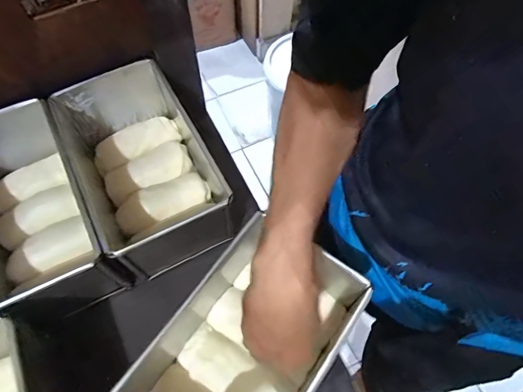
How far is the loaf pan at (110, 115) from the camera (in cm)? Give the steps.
Edges: (94, 77), (185, 260)
Real span ≈ 29.3 cm
Apparent span = √((185 − 94)² + (260 − 77)²) = 204 px
Focal length ≈ 380 px
Distance from the camera = focal length × real span ÷ apparent span = 380 × 29.3 ÷ 204 = 54.6 cm
